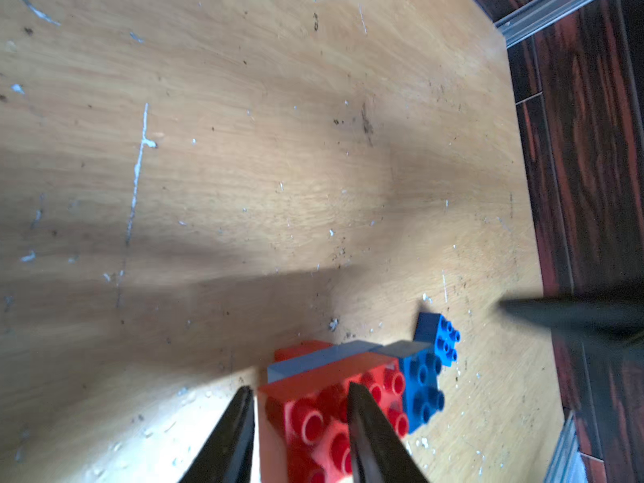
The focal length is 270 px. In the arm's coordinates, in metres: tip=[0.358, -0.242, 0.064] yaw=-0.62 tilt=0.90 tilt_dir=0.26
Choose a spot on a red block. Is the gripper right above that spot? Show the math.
Red block: at (304, 405)
Spot straight below the gripper: (295, 397)
Offset right in the image: about -0.003 m
Offset up in the image: about 0.000 m
Image right, in the arm's axes = (cos(yaw), sin(yaw)) = (cos(-0.62), sin(-0.62)) = (0.814, -0.581)
Image up, in the arm's axes = (-sin(yaw), cos(yaw)) = (0.581, 0.814)
Move = offset right * image right + offset up * image up = -0.003 * (0.814, -0.581) + 0.000 * (0.581, 0.814) = (-0.002, 0.002) m
New position = tip + move = (0.358, -0.242) + (-0.002, 0.002) = (0.356, -0.240) m
Length of the move = sqrt((-0.002)^2 + 0.002^2) = 0.003 m
Lined up (within 0.02 m)? 0.003 < 0.02, so yes
